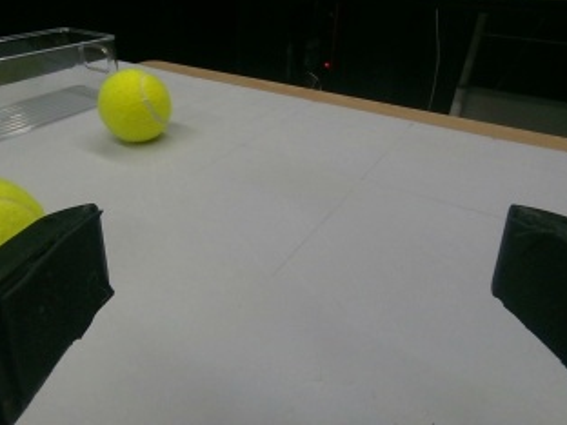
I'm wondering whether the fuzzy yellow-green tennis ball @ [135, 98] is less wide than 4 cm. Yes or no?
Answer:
no
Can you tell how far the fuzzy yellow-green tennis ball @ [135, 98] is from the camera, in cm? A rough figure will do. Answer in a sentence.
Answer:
From where the picture was taken, the fuzzy yellow-green tennis ball @ [135, 98] is about 34 cm away.
